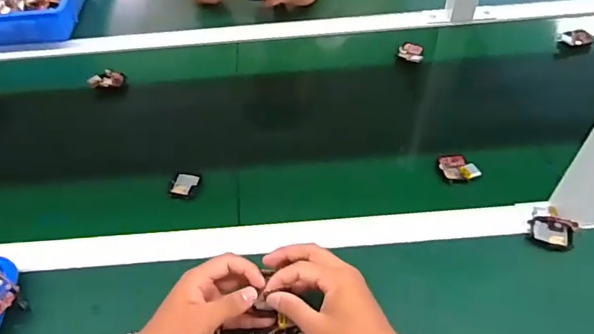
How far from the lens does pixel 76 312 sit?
49.9 cm

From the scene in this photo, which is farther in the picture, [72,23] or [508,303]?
[72,23]

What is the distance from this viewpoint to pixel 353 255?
1.829 feet

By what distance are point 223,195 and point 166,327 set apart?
0.732 ft

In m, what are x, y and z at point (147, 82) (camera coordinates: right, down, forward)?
(-0.242, -0.134, 0.783)

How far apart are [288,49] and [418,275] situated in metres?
0.508

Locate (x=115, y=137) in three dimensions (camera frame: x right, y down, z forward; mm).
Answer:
(-290, -45, 766)

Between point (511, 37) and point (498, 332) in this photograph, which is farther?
point (511, 37)

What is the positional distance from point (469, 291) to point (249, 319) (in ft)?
0.782

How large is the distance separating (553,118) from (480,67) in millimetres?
152

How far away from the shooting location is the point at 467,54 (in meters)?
0.907

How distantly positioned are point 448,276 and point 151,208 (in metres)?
0.500

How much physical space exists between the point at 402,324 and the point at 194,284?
228mm

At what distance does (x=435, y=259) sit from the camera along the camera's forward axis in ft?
1.803

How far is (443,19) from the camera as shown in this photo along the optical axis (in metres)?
0.861

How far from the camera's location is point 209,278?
44.2 cm

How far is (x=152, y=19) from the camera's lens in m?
0.927

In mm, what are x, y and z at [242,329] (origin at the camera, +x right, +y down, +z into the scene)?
(-55, 162, 470)

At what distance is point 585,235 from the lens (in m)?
0.551

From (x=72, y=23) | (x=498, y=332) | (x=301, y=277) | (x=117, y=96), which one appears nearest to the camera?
(x=301, y=277)

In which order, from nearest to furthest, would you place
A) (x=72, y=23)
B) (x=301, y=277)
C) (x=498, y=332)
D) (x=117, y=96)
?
(x=301, y=277) → (x=498, y=332) → (x=117, y=96) → (x=72, y=23)

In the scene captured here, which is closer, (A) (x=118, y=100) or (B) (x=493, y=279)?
(B) (x=493, y=279)

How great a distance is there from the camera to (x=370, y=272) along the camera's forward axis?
0.550 metres
